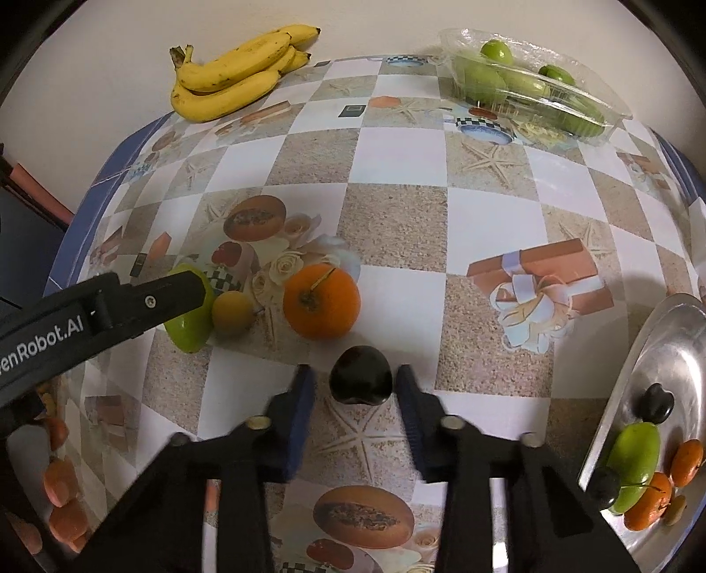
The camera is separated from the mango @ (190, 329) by 13.1 cm.
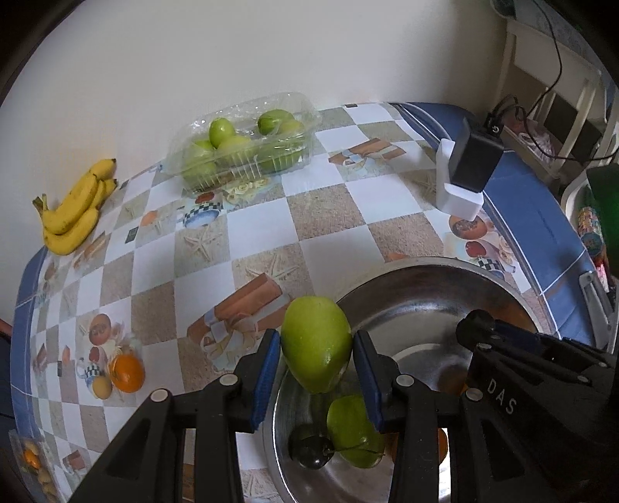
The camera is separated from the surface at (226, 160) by 22.4 cm.
